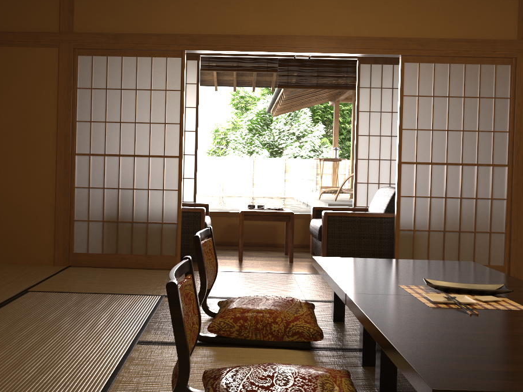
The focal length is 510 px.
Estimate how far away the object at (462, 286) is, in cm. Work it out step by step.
Opposite edges: (426, 284), (512, 291)
Real size ≈ 38.7 cm
Apparent size = √((512 - 426)² + (291 - 284)²) = 86 px
Depth = focal length · real size / apparent size = 510 · 38.7 / 86 = 229.5 cm
